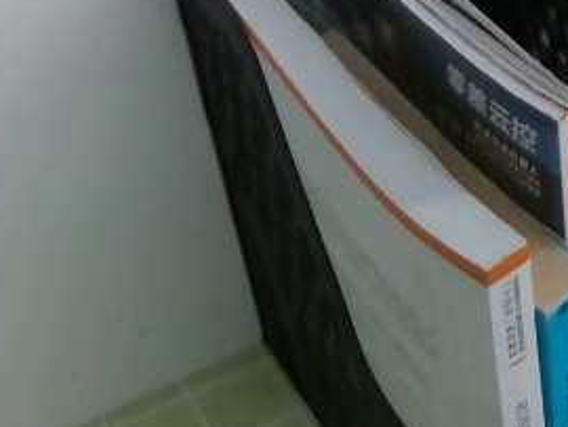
If you measured straight from the surface at (499, 41) to the surface at (154, 293) with a ruler, what would you get, in cm?
Answer: 33.4
If you measured straight from the surface at (57, 89) to the surface at (390, 91) with a ruler, what would you get, in cm?
Answer: 18.2
If you measured straight from the surface at (388, 150) to the surface at (228, 108) with a ruler, what would you get, in cm?
Answer: 18.4
How much more distant than the surface at (499, 41) is the surface at (228, 108), in cm?
Answer: 18.3
